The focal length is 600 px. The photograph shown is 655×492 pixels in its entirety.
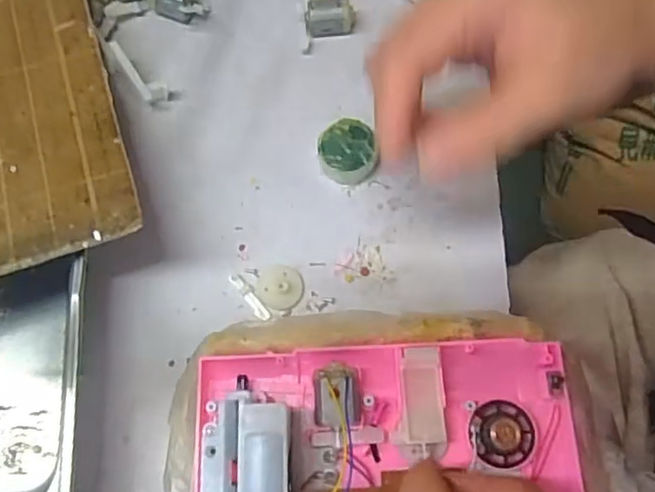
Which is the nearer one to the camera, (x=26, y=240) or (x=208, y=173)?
(x=26, y=240)

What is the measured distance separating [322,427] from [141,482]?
0.103 m

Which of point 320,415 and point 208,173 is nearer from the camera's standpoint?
point 320,415

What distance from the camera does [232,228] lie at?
33.4 cm

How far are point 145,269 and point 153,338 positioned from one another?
3.8 centimetres

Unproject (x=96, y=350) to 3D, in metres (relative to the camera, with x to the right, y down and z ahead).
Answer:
(-0.119, 0.054, 0.311)

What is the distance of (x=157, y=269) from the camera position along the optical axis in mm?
326

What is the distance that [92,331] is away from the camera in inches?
12.36

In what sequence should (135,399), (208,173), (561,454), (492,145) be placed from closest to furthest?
(492,145)
(561,454)
(135,399)
(208,173)

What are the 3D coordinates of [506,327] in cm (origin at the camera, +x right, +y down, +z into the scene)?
(8.2, 3.7, 27.6)

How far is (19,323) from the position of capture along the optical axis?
1.012ft

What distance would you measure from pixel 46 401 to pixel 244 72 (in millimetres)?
213

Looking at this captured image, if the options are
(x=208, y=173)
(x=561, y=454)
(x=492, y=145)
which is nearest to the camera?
(x=492, y=145)

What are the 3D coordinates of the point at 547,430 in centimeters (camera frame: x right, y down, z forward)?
(9.6, 8.1, 26.3)

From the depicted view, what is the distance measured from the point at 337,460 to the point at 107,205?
0.512 ft

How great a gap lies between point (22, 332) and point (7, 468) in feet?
0.213

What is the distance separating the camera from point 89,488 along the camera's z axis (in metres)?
0.293

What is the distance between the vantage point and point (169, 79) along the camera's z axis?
0.363 meters

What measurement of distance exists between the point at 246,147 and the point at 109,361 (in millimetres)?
140

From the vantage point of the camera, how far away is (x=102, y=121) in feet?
1.000

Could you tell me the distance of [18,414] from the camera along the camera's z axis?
0.295m

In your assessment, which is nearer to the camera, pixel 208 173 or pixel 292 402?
pixel 292 402

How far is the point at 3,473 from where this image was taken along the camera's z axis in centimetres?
28.4
